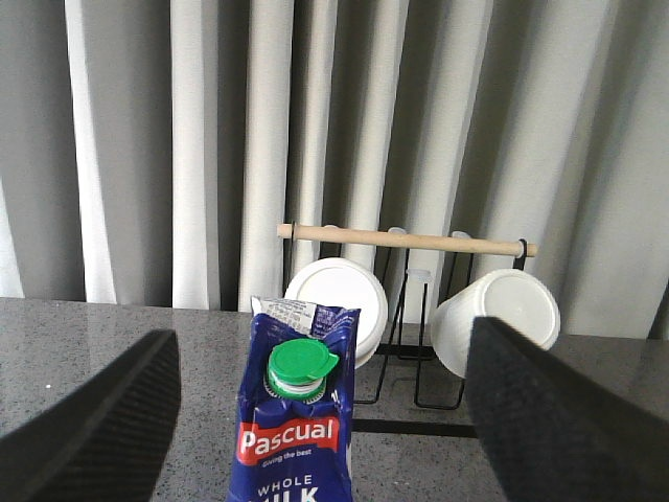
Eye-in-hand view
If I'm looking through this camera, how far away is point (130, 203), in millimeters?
Estimated at 614 mm.
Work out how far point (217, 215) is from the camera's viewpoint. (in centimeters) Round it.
That's 63 cm.
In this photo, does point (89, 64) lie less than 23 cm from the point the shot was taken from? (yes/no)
No.
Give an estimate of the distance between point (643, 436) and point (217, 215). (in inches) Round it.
roughly 23 in
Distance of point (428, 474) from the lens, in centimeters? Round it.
That's 44 cm.
